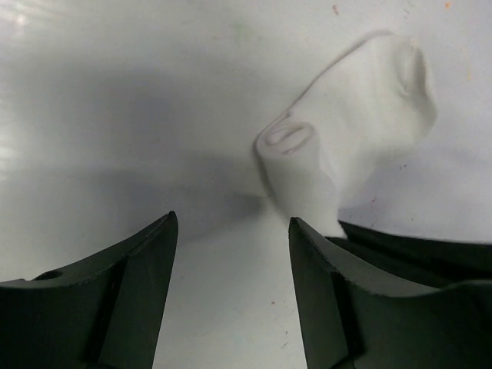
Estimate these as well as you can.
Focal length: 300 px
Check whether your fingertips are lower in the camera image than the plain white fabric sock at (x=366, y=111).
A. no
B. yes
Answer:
B. yes
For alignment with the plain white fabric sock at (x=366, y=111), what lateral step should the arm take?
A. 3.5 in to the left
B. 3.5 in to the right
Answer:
B. 3.5 in to the right
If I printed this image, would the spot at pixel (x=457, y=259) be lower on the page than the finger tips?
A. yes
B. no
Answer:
A. yes
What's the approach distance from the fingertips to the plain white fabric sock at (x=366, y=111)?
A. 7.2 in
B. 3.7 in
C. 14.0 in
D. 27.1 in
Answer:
B. 3.7 in
